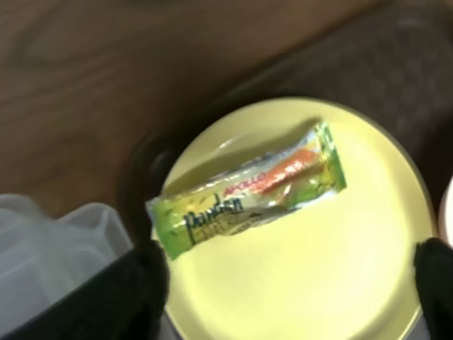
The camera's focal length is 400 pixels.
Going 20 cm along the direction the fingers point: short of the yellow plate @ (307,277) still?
No.

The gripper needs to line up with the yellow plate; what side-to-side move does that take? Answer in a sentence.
I'd say 1.4 cm right.

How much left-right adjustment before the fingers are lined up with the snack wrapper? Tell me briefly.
Approximately 2.5 cm left.

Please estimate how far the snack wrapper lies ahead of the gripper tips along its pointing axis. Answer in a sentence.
It's 15.7 cm.

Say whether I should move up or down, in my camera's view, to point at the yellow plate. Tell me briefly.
Down, as the camera sees it.

